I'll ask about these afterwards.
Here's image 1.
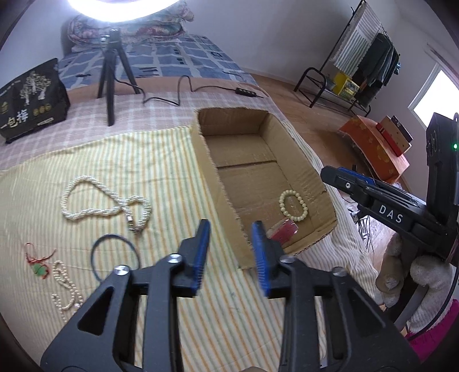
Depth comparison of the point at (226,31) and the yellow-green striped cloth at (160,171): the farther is the point at (226,31).
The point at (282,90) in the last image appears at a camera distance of 1.55 m.
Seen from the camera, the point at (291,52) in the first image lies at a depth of 1.42 m.
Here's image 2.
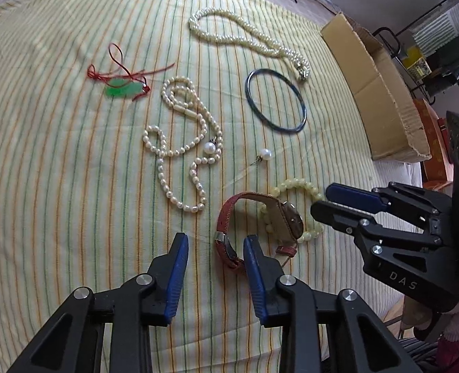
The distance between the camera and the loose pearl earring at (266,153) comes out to 0.16 m.
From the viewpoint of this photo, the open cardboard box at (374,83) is 0.21 m away.
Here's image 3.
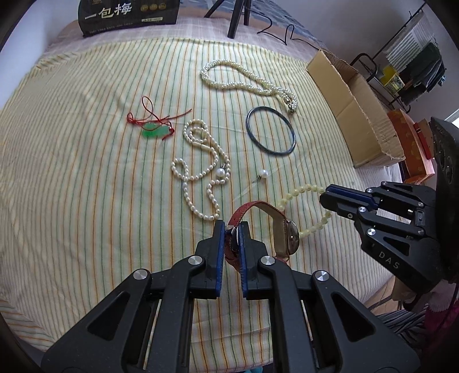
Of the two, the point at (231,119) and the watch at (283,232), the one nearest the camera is the watch at (283,232).
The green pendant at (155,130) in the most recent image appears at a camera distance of 0.16 m.
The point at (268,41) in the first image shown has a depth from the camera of 1.28 m.
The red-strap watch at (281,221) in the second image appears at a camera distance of 0.14 m.
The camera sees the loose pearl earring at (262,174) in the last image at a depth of 0.17 m.
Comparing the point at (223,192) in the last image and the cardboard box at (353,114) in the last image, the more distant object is the cardboard box at (353,114) in the last image.
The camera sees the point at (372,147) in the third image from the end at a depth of 1.11 m.
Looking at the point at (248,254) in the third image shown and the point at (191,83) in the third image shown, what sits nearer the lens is the point at (248,254) in the third image shown.
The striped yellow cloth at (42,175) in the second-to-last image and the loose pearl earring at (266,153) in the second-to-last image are 0.16 m apart.
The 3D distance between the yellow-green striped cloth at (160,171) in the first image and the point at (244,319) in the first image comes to 0.24 m.
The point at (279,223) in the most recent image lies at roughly 0.14 m from the camera.
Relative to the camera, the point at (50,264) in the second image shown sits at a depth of 0.09 m.
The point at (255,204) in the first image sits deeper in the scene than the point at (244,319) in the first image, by 0.10 m.
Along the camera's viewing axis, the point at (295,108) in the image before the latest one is 0.19 m out.
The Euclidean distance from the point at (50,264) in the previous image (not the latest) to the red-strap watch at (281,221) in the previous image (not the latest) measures 0.16 m.
